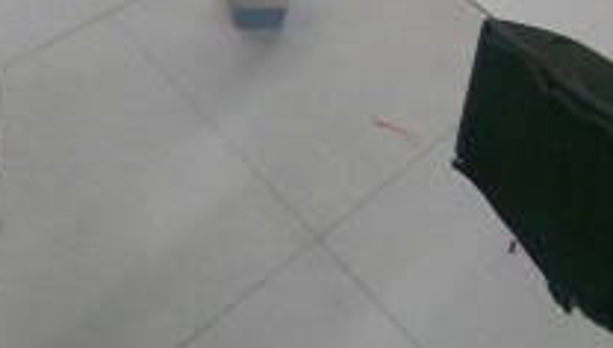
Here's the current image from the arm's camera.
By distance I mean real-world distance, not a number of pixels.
<question>Let me check the distance from point column 343, row 116 to point column 69, row 216. Tell me briefly.</question>
<answer>Close to 8.0 centimeters.</answer>
<question>What's the distance to point column 231, row 346 from the camera position? Tell me briefly.</question>
<answer>14.7 centimeters from the camera.</answer>
<question>At what distance from the camera does point column 579, row 75 appear? Tell me briefly.</question>
<answer>9.0 centimeters or so.</answer>
<question>What's the 3D distance point column 579, row 75 to point column 313, row 216? Tell me briefly.</question>
<answer>Looks like 8.7 centimeters.</answer>
<question>What distance is point column 478, row 246 from the camera at? Answer in a sentence.</question>
<answer>That's 17.4 centimeters.</answer>
